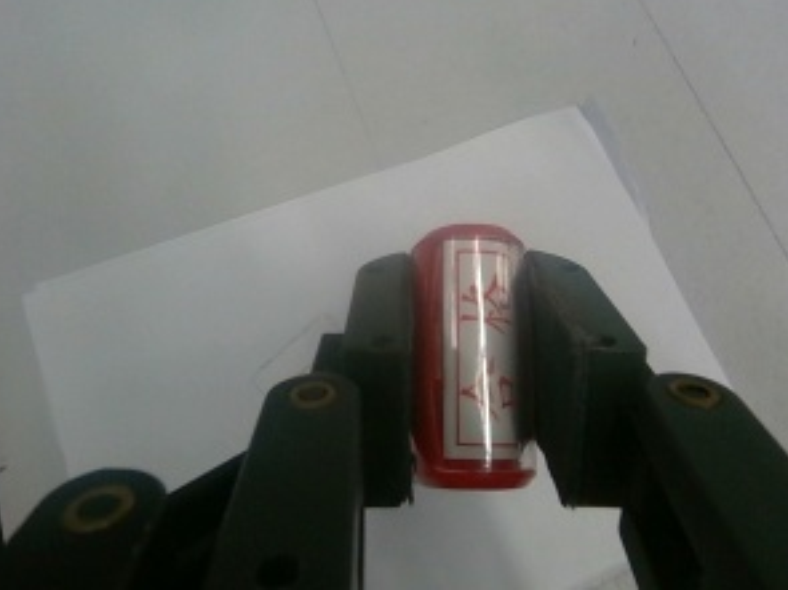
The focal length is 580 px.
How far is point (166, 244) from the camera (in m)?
0.14
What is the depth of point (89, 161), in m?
0.15
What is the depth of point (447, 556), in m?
0.12
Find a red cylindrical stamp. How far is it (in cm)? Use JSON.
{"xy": [468, 428], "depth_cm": 9.0}
